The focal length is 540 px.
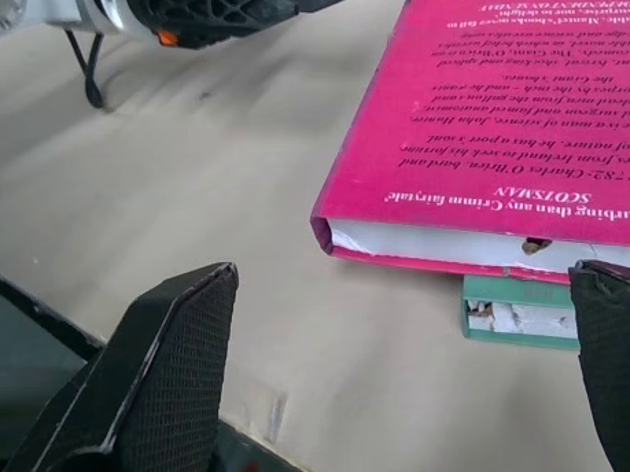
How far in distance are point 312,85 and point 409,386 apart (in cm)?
22.5

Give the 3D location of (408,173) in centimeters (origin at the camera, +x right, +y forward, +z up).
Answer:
(4.0, 22.4, 2.6)

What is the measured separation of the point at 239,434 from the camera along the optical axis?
238 mm

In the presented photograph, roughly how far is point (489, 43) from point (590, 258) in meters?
0.132

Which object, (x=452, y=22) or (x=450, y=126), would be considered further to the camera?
(x=452, y=22)

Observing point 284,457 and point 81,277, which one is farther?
point 81,277

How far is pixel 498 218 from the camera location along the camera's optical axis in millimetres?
196

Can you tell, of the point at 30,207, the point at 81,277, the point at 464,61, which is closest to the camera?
the point at 464,61

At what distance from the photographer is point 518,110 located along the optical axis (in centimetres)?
23.0

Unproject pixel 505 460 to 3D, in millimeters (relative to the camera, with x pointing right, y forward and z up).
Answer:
(73, 200, -85)

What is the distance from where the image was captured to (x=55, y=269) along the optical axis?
1.058 ft

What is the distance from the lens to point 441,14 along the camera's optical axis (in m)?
0.294

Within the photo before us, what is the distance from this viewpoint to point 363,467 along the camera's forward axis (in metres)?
0.212

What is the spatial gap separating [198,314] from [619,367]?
66 mm

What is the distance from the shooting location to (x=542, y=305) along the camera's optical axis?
8.08 inches

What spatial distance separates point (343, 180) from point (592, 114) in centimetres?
10.9

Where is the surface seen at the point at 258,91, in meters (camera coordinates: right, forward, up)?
(-0.039, 0.382, 0.103)

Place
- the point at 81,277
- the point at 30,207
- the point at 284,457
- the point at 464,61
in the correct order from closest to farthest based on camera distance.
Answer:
the point at 284,457, the point at 464,61, the point at 81,277, the point at 30,207

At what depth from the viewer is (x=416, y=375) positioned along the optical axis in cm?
22.9

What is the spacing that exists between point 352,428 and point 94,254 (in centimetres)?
18.8

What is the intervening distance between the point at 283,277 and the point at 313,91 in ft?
0.493

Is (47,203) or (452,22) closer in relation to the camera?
(452,22)

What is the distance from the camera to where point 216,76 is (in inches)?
16.05
